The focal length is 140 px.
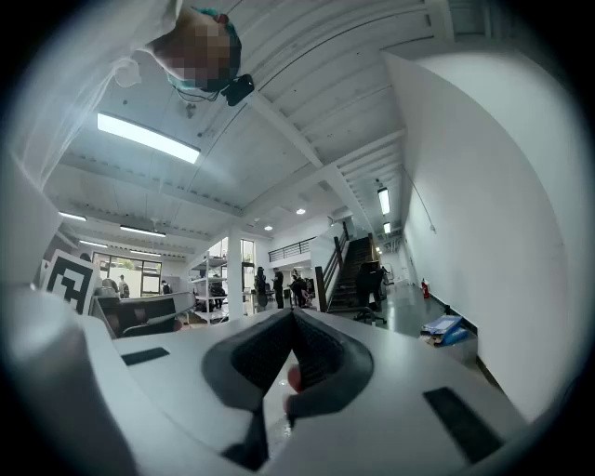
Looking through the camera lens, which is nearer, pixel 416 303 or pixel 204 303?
pixel 416 303

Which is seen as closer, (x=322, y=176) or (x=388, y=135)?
(x=388, y=135)

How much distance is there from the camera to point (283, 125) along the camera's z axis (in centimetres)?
119.4

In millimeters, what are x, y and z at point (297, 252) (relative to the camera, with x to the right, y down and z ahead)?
(122, 606, 7522)

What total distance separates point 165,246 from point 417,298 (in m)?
7.495

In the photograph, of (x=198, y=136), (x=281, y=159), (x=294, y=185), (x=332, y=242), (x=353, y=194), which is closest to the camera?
(x=198, y=136)

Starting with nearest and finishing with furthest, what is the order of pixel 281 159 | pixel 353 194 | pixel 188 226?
pixel 281 159 → pixel 353 194 → pixel 188 226

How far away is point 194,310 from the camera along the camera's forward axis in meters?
2.839

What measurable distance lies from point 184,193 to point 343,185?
2719 millimetres

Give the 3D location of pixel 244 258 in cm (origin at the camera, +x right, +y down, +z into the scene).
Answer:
(-271.4, 93.3, 712.4)

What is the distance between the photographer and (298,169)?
203.2cm

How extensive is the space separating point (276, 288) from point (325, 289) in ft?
5.078

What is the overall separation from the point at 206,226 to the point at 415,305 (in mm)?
5091

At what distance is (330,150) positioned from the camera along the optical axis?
1715 millimetres

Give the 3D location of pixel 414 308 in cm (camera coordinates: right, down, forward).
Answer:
(224.1, 126.9, 205.0)

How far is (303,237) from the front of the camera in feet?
24.834

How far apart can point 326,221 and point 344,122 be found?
6347 millimetres

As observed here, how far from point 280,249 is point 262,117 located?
21.880ft

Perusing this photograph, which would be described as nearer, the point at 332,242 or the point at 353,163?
the point at 353,163

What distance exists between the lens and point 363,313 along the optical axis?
6.807ft

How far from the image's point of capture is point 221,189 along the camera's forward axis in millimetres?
2196

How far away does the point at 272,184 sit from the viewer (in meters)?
2.297

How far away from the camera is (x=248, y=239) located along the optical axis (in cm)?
734.1
